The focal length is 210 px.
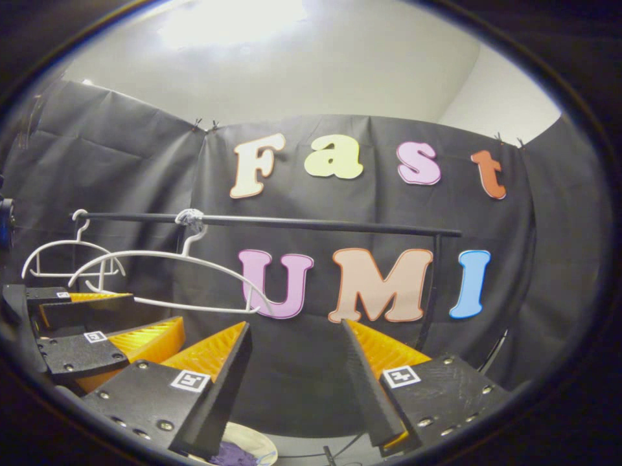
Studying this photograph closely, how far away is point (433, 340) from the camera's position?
1.879ft

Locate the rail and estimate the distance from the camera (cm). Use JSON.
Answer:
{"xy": [298, 224], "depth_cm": 33.2}

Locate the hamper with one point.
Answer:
(256,440)

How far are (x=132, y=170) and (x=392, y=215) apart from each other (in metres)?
1.087

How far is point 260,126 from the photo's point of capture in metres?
0.953

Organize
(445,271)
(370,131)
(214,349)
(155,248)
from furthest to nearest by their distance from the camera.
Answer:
(370,131) → (155,248) → (445,271) → (214,349)

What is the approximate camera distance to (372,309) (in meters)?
0.636

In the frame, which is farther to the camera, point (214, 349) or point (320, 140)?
point (320, 140)

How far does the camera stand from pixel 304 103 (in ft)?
3.730

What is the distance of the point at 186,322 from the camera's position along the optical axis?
0.728 metres

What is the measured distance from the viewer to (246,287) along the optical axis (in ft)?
2.450

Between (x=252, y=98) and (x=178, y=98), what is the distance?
571mm

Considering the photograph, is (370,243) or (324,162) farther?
(324,162)

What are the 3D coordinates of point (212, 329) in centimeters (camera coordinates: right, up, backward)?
(-40.9, -46.5, -70.9)

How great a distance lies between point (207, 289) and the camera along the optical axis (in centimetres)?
76.4

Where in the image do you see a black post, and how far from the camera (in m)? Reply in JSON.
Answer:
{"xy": [435, 262], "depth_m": 0.334}

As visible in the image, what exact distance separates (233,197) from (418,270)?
80.8cm

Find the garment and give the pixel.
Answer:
[230,455]

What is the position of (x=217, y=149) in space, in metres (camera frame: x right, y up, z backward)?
(-0.509, 0.537, -0.978)

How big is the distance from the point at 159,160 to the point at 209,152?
0.313m

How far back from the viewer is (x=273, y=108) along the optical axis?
115.2 centimetres
